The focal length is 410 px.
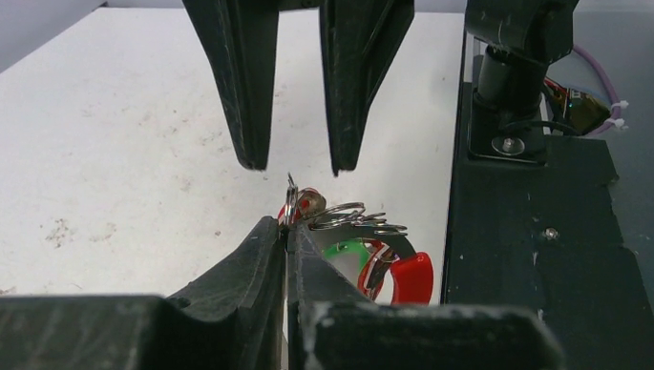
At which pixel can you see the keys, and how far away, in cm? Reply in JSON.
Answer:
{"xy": [374, 265], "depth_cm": 16.8}

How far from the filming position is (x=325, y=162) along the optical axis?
42.5 centimetres

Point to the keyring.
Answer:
[346, 217]

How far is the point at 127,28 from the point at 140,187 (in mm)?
437

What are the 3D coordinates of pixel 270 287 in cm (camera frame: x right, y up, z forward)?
(-1.4, -2.5, 10.0)

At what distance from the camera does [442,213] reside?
0.371 m

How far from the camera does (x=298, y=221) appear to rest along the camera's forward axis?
14.3 cm

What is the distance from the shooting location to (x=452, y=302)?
0.309m

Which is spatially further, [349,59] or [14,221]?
[14,221]

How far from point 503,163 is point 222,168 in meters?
0.279

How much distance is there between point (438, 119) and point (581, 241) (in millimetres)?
189

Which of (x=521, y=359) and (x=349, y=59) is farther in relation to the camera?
(x=349, y=59)

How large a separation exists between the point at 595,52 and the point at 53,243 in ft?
2.152

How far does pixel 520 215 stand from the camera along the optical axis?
0.361m

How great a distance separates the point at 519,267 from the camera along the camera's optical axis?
32.5cm

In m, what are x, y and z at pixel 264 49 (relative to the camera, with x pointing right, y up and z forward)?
(-0.024, 0.052, 0.156)

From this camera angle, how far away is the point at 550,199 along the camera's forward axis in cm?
37.1

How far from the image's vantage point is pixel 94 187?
421 mm

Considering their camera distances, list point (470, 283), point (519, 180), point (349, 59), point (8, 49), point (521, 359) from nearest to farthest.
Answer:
point (521, 359) < point (349, 59) < point (470, 283) < point (519, 180) < point (8, 49)
